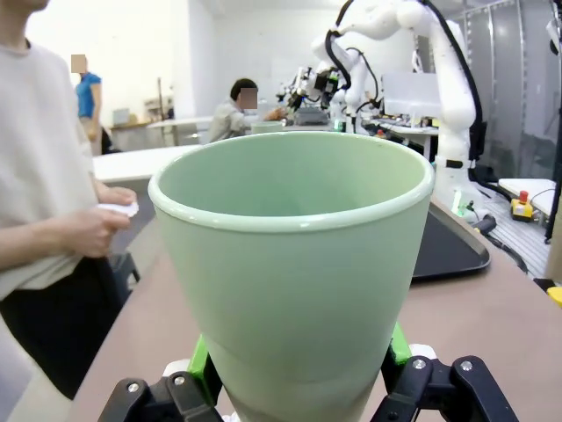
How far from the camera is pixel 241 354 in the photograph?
0.079 meters

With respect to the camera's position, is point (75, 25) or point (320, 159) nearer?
point (320, 159)

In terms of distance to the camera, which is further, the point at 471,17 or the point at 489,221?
the point at 471,17

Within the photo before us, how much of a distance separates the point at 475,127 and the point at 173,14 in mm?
4025

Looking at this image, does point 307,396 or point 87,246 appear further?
point 87,246

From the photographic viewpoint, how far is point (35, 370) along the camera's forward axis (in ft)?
3.917

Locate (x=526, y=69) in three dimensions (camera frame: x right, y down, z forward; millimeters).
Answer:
(2714, -1624, 2501)

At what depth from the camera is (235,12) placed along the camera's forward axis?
4452 mm

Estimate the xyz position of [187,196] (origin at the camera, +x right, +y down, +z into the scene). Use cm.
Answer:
(-3.0, -0.6, 10.1)

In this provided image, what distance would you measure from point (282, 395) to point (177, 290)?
1.200 ft

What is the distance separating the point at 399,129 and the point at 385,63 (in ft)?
10.855

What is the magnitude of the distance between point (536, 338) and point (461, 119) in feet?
2.340

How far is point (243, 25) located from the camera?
456.7 cm

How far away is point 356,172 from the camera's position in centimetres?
11.4

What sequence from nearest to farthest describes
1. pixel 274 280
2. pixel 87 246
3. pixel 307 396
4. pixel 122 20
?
pixel 274 280, pixel 307 396, pixel 87 246, pixel 122 20

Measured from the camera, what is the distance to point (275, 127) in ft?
6.932

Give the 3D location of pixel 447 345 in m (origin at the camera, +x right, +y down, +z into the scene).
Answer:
(0.180, 0.141, 0.295)

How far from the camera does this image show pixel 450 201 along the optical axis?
0.911 m

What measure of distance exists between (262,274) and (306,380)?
4.1 centimetres

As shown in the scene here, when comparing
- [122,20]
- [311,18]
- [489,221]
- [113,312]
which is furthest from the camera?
[311,18]

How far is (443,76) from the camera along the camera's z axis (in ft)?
2.635

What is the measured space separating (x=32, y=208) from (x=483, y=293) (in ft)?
2.274

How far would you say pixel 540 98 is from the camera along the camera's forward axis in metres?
2.394
